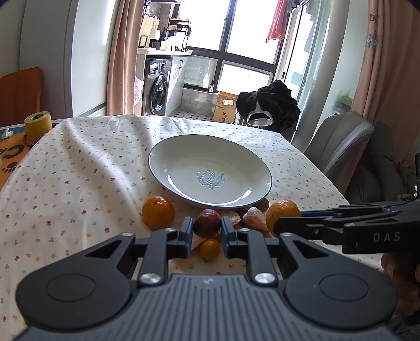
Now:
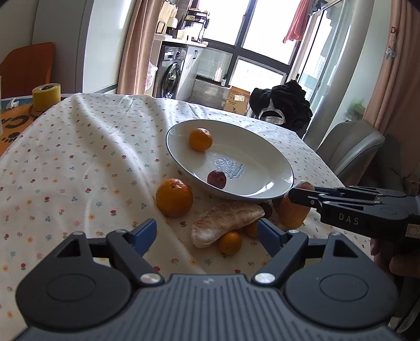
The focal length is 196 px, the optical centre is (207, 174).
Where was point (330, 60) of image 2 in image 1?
[313, 55]
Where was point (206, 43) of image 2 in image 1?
[191, 51]
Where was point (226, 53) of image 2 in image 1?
[211, 59]
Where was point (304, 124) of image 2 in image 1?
[293, 123]
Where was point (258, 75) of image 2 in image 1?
[246, 77]
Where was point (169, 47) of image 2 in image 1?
[153, 60]
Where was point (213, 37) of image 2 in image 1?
[196, 44]
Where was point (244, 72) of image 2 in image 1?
[232, 75]
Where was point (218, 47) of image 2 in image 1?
[202, 54]
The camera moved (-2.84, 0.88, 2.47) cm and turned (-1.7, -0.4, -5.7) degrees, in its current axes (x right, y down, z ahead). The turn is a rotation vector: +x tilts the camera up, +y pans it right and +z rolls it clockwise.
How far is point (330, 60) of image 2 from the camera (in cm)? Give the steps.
Same point in image 1: (313, 55)
Lens distortion: too large to triangulate
Depth by eye ≈ 117.5 cm
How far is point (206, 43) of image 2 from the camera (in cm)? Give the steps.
Same point in image 1: (191, 51)
Lens distortion: too large to triangulate
Depth by eye ≈ 235.7 cm
